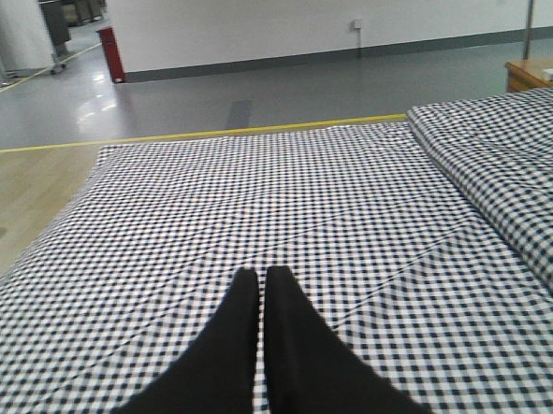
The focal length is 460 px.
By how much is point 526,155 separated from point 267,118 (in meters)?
2.399

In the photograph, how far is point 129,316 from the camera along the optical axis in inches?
31.64

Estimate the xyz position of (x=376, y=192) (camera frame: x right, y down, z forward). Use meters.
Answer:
(0.236, -0.033, 1.098)

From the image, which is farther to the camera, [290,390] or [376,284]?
[376,284]

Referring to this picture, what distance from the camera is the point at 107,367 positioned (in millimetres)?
708

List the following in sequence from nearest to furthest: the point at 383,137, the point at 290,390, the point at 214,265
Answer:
the point at 290,390, the point at 214,265, the point at 383,137

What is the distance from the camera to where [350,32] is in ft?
14.528

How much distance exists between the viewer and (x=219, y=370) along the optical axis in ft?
0.242

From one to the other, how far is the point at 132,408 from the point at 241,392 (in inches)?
0.60

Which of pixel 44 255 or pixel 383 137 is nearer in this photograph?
pixel 44 255

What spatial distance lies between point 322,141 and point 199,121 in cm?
217.3

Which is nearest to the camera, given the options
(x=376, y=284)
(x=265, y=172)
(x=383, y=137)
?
(x=376, y=284)

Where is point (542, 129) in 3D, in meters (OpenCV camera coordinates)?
(0.644, -0.190, 1.145)

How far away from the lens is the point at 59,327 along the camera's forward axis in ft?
2.603

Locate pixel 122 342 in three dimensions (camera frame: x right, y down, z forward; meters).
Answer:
(-0.247, 0.217, 0.749)

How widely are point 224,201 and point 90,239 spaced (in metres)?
0.322

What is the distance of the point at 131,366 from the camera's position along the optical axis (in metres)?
0.704

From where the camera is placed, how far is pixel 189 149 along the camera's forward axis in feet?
4.935

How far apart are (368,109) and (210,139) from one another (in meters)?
1.903

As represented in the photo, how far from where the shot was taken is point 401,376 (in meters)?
0.645

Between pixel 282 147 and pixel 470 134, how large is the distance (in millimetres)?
528

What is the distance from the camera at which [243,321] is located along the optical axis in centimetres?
9.0

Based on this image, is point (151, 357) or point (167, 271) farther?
point (167, 271)
